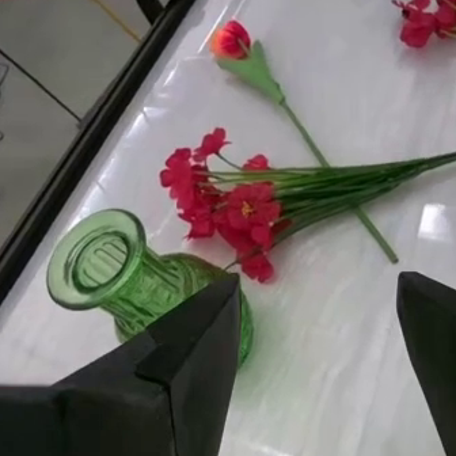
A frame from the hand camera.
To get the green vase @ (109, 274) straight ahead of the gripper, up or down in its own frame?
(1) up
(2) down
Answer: (2)
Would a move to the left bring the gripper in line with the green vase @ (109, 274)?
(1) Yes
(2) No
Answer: (1)
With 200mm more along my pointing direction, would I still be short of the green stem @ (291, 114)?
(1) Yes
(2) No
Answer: (1)
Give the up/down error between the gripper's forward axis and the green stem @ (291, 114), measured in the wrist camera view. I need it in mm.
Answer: 13mm up
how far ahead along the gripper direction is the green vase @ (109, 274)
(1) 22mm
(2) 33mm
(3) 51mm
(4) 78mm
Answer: (4)
